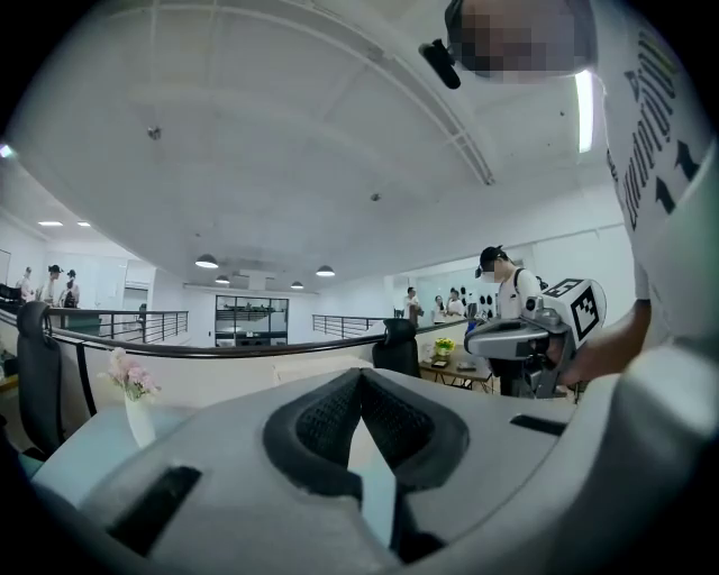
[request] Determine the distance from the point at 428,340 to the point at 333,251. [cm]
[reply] 512
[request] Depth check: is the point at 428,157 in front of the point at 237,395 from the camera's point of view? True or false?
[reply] False
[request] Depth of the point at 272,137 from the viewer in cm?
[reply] 188
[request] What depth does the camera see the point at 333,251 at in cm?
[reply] 605
